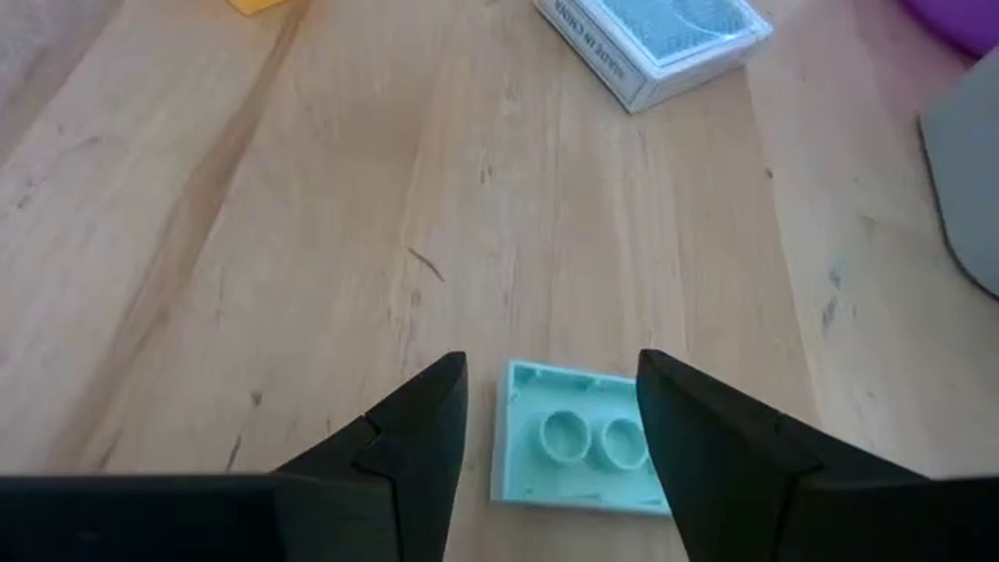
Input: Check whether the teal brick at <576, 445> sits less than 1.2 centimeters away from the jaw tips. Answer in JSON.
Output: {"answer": false}
